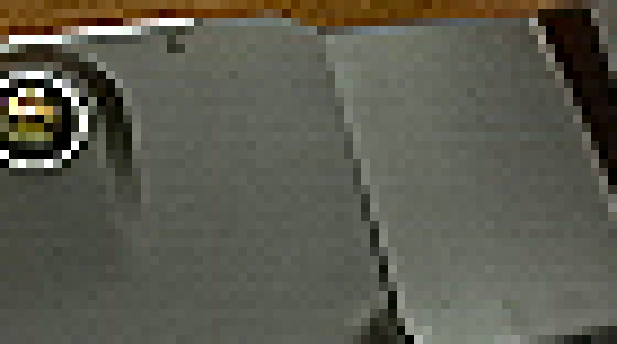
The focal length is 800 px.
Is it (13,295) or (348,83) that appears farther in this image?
(348,83)

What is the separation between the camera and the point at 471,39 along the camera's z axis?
1.903ft

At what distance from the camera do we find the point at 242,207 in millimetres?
451

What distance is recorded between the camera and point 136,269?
429 millimetres

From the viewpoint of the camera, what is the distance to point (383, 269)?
0.466 meters

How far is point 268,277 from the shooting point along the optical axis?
0.438 m

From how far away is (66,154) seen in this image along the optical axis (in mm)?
437

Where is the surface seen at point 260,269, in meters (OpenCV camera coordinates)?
(-0.027, 0.054, 0.439)

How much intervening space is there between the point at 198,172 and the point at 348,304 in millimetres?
112

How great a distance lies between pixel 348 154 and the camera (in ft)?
1.556

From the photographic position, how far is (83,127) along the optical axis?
1.452ft

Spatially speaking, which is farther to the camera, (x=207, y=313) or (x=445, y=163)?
(x=445, y=163)

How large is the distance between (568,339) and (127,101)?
0.990ft

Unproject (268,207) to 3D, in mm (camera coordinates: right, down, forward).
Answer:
(-22, 20, 453)

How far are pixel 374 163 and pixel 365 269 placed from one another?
0.294 feet

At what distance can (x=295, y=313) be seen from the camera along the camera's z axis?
43.2cm

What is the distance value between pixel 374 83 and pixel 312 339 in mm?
194

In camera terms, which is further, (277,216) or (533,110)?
(533,110)

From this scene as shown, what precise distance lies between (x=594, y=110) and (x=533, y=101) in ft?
0.139

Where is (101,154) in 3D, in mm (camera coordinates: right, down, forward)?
(-113, -9, 446)

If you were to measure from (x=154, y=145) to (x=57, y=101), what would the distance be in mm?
56
